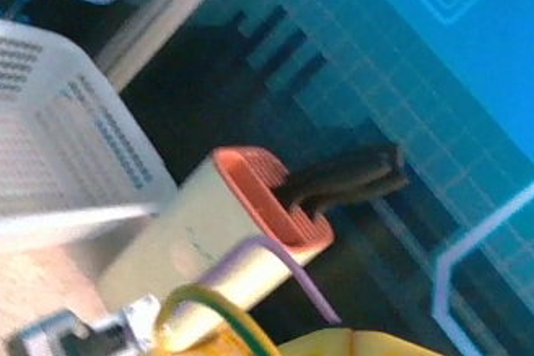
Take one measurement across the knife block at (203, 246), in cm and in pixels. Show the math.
True size ~ 13.1 cm
Edge pixels: (170, 205), (252, 306)
Size in the image = sqrt((252 - 170)**2 + (306 - 205)**2) = 130 px
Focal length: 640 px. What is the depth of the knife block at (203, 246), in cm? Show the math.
Depth = focal length * true size / size in the image = 640 * 13.1 / 130 = 64.5 cm
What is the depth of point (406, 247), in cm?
76.4
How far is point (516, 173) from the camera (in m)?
0.717
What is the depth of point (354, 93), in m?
0.793
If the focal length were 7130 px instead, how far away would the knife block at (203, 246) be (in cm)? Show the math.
Depth = focal length * true size / size in the image = 7130 * 13.1 / 130 = 718.5 cm
